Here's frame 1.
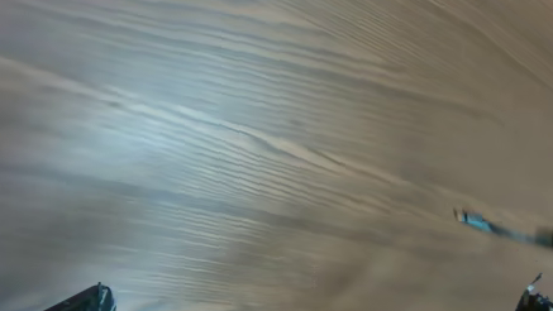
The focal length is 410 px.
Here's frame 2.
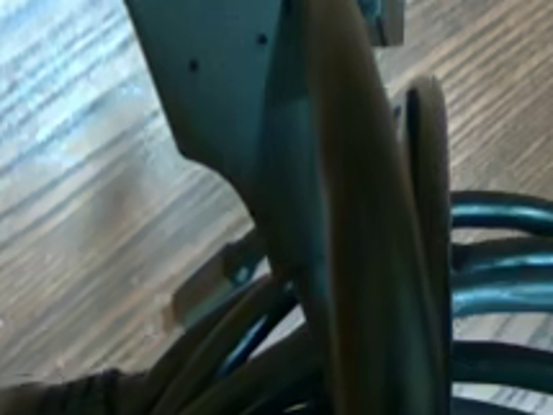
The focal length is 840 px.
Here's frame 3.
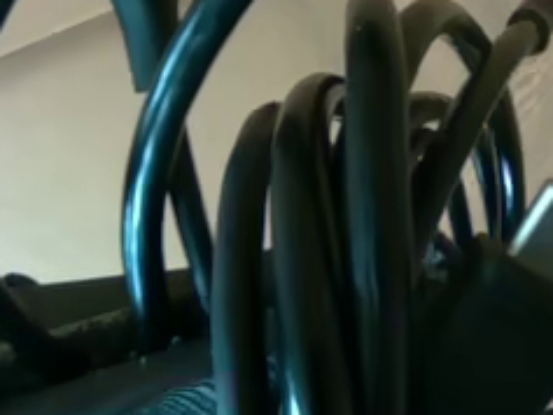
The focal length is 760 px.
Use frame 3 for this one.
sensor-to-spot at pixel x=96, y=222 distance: 957mm
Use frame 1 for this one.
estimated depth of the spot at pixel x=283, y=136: 405mm
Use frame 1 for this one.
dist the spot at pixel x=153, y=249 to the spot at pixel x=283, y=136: 155mm
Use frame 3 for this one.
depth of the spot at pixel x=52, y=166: 974mm
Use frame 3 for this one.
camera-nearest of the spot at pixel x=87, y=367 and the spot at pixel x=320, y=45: The spot at pixel x=87, y=367
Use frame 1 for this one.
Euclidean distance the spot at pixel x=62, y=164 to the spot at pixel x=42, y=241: 59mm
